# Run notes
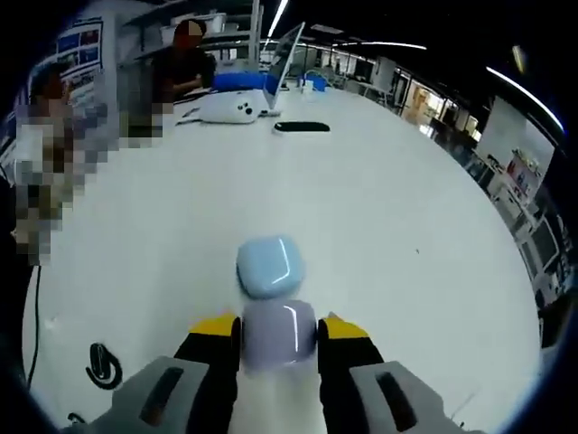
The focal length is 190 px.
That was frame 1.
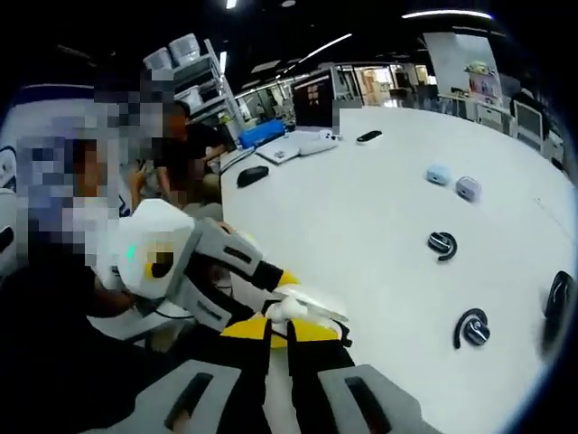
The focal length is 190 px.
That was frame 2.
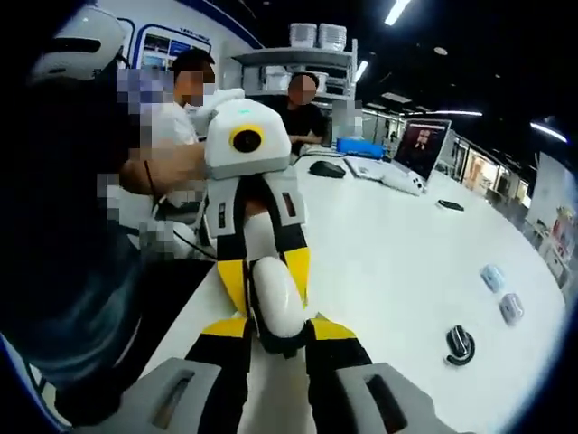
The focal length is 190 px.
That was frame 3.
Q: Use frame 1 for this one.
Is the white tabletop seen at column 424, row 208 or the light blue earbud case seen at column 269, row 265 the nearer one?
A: the light blue earbud case
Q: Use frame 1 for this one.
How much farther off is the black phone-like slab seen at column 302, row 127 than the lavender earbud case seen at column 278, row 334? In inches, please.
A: roughly 9.3 in
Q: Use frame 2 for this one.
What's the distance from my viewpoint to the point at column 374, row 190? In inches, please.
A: roughly 12.0 in
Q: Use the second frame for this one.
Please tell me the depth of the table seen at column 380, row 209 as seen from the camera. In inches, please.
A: roughly 10.4 in
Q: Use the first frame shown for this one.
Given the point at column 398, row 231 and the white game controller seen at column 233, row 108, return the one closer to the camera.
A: the point at column 398, row 231
